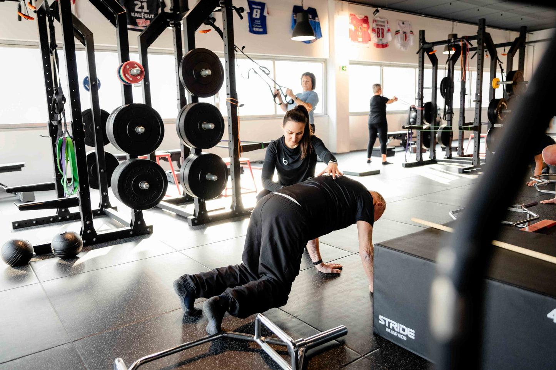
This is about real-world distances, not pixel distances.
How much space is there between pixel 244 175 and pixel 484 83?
11390 mm

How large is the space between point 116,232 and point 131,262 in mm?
710

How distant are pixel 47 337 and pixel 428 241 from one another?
75.6 inches

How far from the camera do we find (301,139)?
9.25ft

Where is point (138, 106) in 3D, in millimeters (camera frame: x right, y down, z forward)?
(-1180, -665, 3521)

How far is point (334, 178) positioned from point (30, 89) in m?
6.23

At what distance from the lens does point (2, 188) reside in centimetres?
618

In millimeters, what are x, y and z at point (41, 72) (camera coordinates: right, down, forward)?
(-3743, -1780, 6586)

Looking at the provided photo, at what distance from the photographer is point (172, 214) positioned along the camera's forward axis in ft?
15.6

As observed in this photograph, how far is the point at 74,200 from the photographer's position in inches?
148

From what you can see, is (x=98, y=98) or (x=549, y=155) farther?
(x=98, y=98)

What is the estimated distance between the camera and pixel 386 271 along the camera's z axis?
1865mm

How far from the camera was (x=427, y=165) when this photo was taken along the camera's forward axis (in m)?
8.02

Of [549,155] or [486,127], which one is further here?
[486,127]

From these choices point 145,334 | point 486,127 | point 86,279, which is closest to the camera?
point 145,334

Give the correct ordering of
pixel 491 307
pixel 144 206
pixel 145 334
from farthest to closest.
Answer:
pixel 144 206 > pixel 145 334 > pixel 491 307

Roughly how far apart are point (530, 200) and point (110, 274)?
175 inches

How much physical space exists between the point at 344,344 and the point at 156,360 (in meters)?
0.86

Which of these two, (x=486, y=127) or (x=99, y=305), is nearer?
(x=99, y=305)

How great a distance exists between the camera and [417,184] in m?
6.03

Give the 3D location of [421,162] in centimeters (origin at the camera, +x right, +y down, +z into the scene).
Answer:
(274, -43, 794)

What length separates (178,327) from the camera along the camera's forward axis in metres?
2.17

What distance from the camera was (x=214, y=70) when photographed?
156 inches
